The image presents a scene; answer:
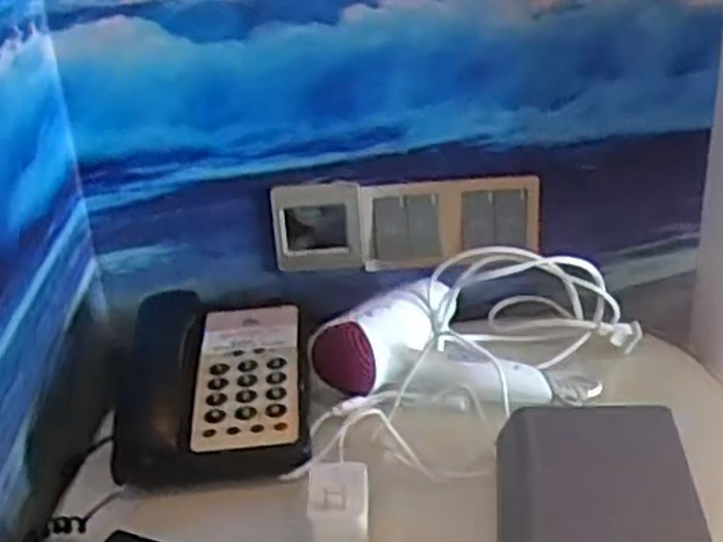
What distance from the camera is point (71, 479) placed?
2.426 feet

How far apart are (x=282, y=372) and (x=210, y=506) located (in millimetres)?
132

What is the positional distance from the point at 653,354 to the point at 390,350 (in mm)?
253

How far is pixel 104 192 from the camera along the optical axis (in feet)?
2.782

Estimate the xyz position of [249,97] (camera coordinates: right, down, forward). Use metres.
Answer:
(-0.099, -0.153, 0.802)

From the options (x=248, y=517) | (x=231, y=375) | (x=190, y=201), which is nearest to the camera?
(x=248, y=517)

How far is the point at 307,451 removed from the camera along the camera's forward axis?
0.694 metres

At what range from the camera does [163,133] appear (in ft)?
2.686

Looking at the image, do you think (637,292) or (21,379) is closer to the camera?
(21,379)

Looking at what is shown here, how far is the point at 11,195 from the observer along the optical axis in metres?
0.697

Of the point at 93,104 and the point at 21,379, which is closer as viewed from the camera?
the point at 21,379

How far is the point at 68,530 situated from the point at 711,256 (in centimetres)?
62.7

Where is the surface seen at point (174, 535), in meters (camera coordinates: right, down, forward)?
(-0.133, 0.189, 0.635)

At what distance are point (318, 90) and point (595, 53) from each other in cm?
25.5

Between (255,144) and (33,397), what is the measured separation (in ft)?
0.975

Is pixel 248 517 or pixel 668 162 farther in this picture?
pixel 668 162

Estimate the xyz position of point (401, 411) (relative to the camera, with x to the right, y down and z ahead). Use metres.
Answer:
(0.034, 0.120, 0.756)

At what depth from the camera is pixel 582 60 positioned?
818mm

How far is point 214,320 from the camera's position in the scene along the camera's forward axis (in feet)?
2.649

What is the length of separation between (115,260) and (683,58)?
57.2 cm

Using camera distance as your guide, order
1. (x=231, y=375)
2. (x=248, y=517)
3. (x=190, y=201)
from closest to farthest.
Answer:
1. (x=248, y=517)
2. (x=231, y=375)
3. (x=190, y=201)

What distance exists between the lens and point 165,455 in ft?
2.260

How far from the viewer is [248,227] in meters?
0.880
